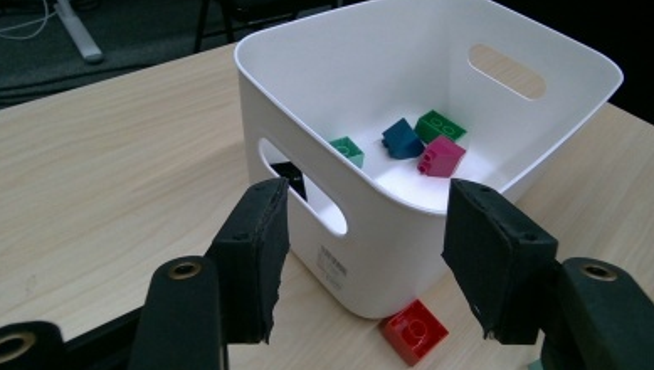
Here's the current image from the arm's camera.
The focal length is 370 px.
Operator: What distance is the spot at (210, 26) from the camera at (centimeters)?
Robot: 169.5 centimeters
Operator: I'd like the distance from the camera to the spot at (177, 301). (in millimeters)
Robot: 60 millimeters
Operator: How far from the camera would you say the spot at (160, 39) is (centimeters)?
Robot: 168.5 centimeters
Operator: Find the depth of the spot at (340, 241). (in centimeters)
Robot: 21.5 centimeters
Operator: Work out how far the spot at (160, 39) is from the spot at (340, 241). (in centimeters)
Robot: 179.7 centimeters
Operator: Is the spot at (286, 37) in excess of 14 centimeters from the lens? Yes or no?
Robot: Yes
